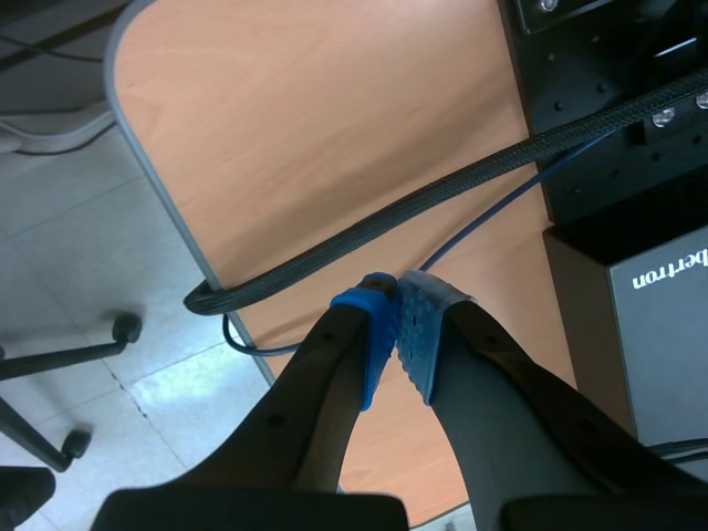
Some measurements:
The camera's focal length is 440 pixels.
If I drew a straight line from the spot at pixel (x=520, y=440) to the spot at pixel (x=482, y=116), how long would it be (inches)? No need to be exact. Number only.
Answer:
10
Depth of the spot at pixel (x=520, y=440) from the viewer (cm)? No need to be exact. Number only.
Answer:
7
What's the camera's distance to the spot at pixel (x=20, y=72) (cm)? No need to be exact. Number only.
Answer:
50
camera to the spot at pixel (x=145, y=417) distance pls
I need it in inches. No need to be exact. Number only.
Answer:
45
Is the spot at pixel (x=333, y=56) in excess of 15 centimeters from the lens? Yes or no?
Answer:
Yes.
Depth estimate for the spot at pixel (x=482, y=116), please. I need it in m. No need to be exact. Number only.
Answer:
0.28
